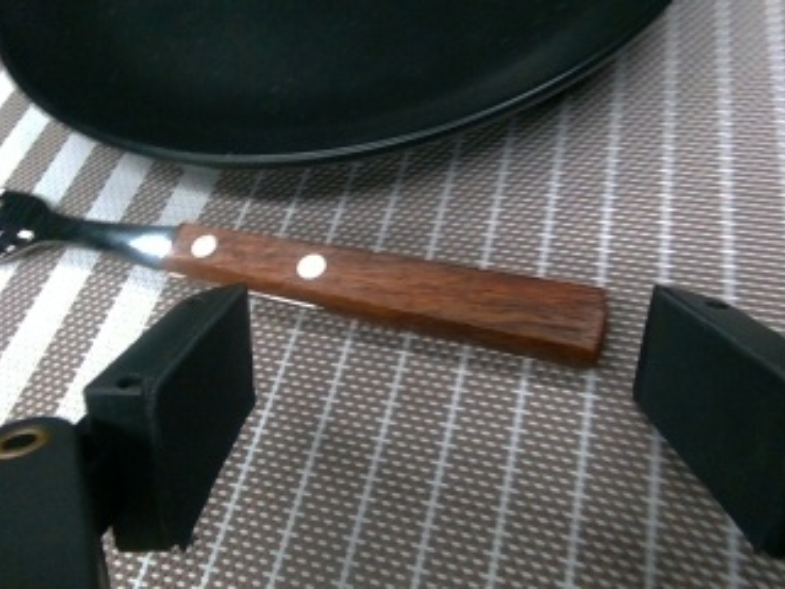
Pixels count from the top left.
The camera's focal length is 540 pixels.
<question>Can you estimate how long the reddish wooden handle is?
1. 0.140 metres
2. 0.098 metres</question>
<answer>2</answer>
<question>Give your best guess for how wide the reddish wooden handle is.</question>
<answer>0.014 metres</answer>
<question>Which of the black plate and the reddish wooden handle is at the greater distance from the camera?
1. the reddish wooden handle
2. the black plate</question>
<answer>2</answer>
